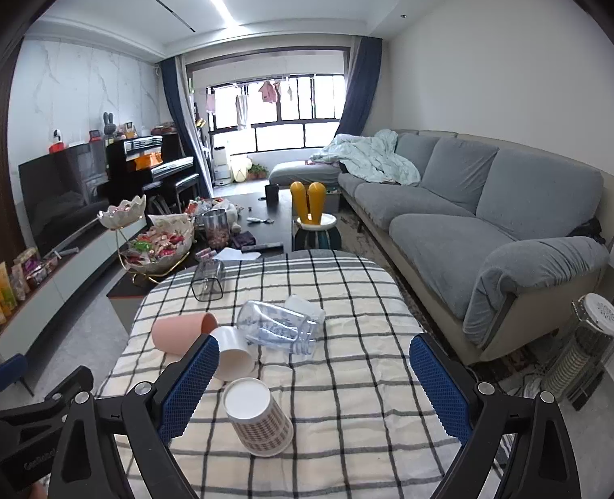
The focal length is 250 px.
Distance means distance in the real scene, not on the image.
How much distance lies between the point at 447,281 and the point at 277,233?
69.4 cm

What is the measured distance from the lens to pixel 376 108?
2.999 m

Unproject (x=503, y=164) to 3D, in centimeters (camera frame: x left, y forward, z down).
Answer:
(-111.3, 103.2, -51.2)

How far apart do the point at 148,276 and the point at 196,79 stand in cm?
411.4

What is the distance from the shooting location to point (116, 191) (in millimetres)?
1980

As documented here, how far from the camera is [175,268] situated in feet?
2.456

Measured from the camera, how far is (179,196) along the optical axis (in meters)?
2.715

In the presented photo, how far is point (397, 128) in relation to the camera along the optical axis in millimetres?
2910

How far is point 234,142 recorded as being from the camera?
14.586 feet

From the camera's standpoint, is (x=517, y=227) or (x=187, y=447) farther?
(x=517, y=227)

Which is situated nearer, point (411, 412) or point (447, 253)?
point (411, 412)

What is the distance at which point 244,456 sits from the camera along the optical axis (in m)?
0.213

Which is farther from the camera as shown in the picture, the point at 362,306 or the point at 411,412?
the point at 362,306

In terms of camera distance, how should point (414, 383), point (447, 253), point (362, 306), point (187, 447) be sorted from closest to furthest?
point (187, 447) < point (414, 383) < point (362, 306) < point (447, 253)

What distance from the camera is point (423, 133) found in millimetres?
2202

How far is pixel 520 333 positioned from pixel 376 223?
98.0 cm

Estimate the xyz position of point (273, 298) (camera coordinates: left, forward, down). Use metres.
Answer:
(0.068, 0.500, 0.100)

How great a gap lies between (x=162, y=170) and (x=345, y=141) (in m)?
2.094

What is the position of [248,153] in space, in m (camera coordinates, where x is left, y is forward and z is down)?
(1.158, 4.583, -1.907)

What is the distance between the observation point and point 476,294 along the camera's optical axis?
52.5 centimetres

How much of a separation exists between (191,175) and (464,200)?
9.786 feet

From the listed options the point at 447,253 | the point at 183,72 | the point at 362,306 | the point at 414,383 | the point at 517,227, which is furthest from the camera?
the point at 183,72

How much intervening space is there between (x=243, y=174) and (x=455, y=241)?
14.518 ft
